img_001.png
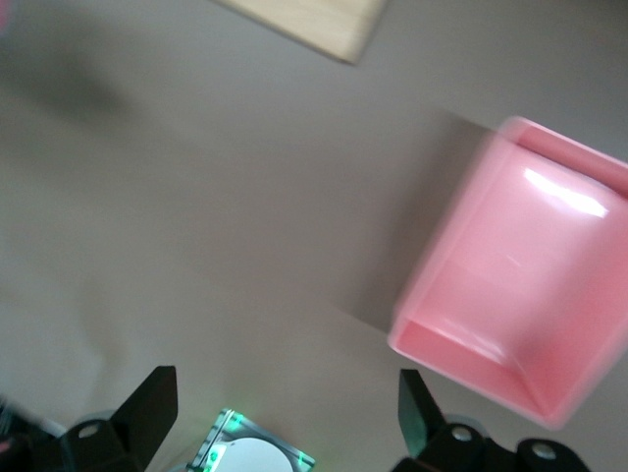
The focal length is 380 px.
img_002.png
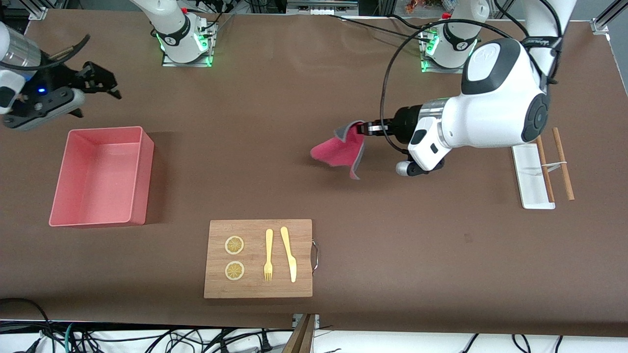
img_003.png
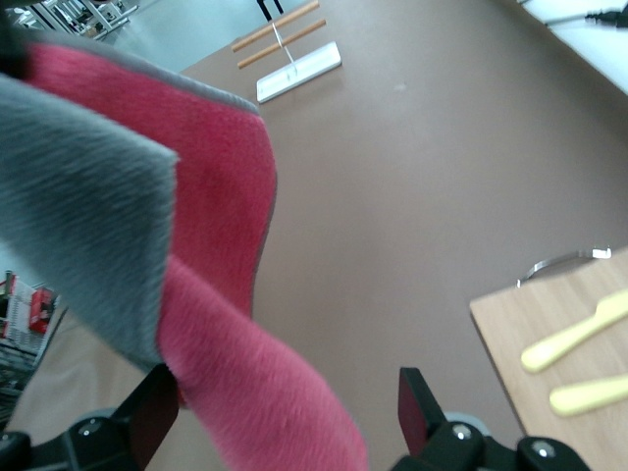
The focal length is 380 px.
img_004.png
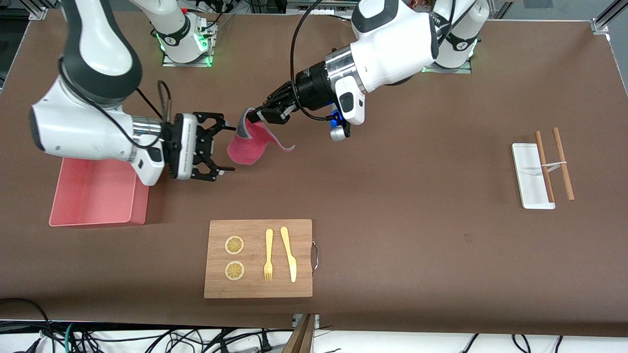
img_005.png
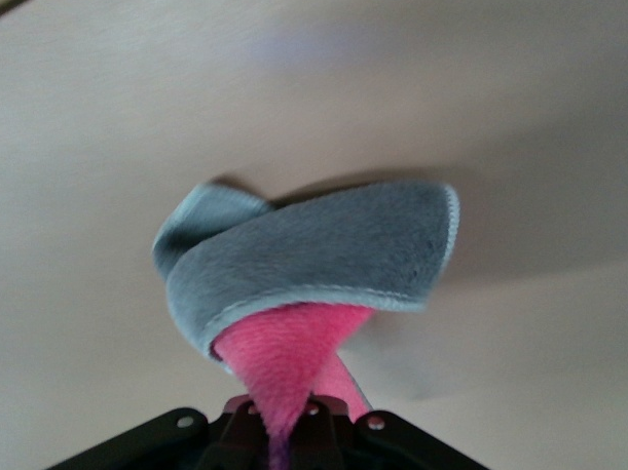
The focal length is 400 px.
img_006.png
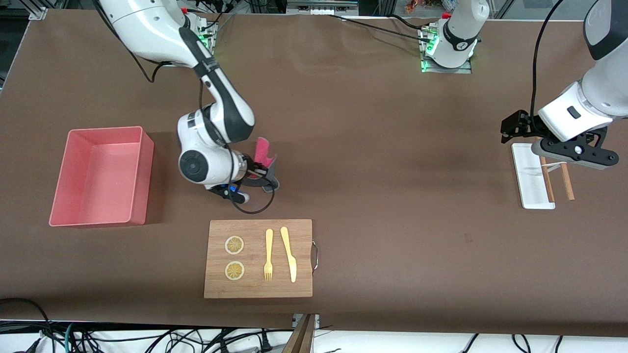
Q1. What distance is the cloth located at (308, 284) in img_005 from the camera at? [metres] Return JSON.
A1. {"value_m": 0.151}

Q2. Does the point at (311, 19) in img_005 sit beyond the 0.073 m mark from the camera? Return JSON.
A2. {"value": true}

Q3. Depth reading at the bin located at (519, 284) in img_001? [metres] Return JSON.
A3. {"value_m": 0.548}

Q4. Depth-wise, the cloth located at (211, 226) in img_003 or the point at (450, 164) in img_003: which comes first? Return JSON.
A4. {"value": "cloth located at (211, 226) in img_003"}

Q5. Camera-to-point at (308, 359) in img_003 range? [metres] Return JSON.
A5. {"value_m": 0.532}

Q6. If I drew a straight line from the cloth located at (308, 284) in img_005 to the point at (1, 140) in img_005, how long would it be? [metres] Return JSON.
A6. {"value_m": 0.151}

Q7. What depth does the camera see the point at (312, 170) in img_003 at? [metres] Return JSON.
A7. {"value_m": 0.746}

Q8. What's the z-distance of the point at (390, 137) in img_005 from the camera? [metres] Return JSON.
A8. {"value_m": 0.161}

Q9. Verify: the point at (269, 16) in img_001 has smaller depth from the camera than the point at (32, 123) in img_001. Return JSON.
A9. {"value": true}

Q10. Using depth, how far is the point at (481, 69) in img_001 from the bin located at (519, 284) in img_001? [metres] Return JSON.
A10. {"value_m": 0.303}

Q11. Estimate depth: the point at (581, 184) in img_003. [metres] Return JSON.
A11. {"value_m": 0.502}

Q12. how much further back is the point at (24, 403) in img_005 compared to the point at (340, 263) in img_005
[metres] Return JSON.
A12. {"value_m": 0.122}

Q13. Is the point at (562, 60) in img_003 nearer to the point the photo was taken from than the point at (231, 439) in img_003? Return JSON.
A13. {"value": false}

